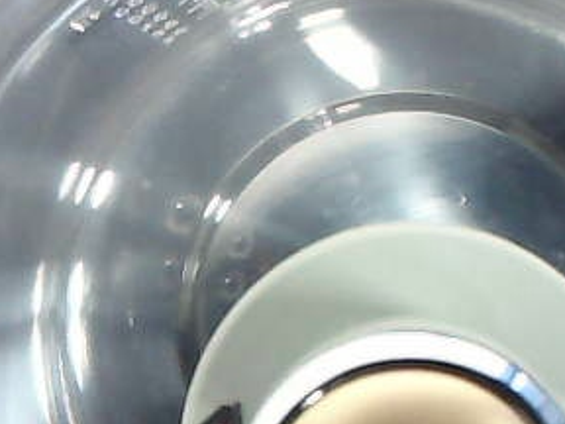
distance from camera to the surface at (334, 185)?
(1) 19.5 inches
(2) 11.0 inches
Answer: (2)
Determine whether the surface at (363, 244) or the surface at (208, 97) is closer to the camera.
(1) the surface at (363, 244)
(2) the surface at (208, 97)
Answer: (1)
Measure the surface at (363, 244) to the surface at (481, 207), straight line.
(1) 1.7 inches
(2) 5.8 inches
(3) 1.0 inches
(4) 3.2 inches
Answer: (2)
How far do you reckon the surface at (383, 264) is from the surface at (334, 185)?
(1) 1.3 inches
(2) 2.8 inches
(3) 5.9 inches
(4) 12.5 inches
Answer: (3)
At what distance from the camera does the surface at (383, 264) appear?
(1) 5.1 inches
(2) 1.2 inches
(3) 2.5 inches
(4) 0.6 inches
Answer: (1)
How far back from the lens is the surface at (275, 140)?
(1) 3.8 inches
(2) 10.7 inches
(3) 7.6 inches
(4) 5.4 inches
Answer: (2)
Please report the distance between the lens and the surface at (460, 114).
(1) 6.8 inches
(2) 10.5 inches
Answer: (2)
